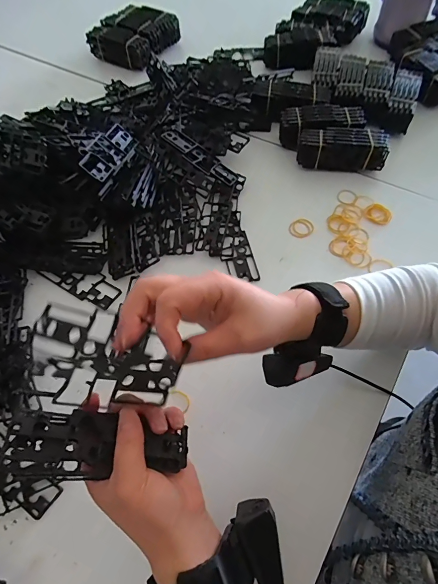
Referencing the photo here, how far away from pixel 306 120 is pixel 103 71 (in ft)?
1.46

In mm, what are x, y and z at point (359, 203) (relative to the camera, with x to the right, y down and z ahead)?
(209, -126, 511)

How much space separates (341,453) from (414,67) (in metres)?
0.67

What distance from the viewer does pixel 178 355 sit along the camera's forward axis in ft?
0.73

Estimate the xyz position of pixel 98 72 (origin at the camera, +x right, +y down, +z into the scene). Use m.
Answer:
(-0.237, -0.429, 0.757)

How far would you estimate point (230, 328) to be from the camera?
23.0 centimetres

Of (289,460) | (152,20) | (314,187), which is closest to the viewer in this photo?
(289,460)

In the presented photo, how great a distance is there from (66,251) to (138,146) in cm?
18.2

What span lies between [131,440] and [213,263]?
0.910 feet

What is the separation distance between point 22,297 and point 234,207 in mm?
313

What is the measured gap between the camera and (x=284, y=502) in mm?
356

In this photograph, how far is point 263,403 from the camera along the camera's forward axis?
398 mm

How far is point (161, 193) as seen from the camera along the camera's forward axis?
0.52 m

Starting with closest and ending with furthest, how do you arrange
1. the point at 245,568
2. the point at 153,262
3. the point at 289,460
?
the point at 245,568 < the point at 289,460 < the point at 153,262

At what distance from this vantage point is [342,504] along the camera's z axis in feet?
1.14

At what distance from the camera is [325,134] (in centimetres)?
53.4

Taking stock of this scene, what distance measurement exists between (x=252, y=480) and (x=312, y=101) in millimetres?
587

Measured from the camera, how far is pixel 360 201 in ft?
1.69

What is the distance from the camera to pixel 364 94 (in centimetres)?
59.5

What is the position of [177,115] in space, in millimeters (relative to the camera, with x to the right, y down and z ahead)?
(-66, -285, 609)

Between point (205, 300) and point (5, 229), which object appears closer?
point (205, 300)

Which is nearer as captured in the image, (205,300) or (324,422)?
(205,300)

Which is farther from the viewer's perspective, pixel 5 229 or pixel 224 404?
pixel 5 229
